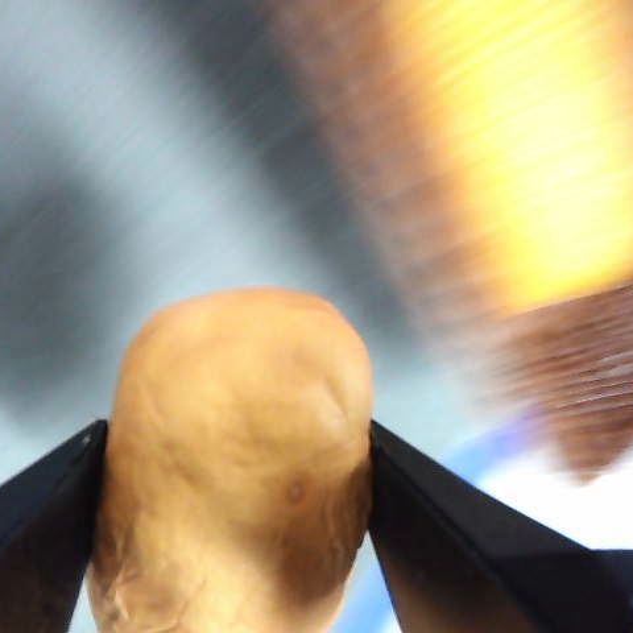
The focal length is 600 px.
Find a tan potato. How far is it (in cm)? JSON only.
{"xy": [238, 491], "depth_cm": 10.0}
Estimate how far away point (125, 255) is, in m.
0.227
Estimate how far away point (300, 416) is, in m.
0.100
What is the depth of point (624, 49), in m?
0.136
